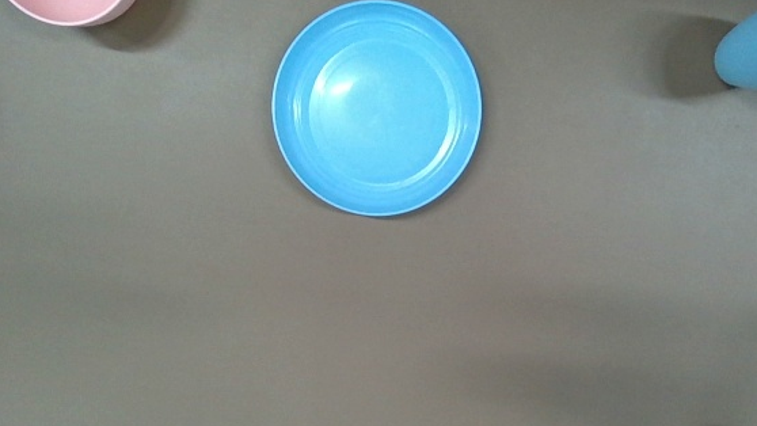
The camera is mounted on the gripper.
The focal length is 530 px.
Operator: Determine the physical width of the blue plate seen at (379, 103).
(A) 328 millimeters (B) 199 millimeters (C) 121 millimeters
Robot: B
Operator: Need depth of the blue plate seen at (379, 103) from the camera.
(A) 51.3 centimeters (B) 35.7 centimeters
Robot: A
